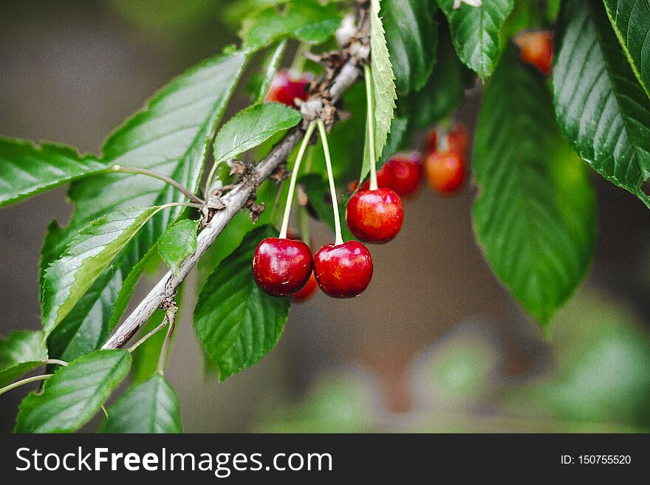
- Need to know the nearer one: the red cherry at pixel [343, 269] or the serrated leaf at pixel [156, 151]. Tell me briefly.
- The nearer one is the red cherry.
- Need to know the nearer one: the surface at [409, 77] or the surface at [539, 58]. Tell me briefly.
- The nearer one is the surface at [409, 77].
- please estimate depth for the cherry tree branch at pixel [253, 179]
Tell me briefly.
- 0.272 metres or so.
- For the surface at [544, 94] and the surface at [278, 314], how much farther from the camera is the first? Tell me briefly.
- Looks like 0.090 metres.
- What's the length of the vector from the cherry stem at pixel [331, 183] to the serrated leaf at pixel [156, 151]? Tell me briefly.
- Estimated: 0.078 metres.
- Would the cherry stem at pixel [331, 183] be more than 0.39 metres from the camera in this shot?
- no
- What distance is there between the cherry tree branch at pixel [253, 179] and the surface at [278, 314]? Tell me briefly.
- They're about 0.051 metres apart.
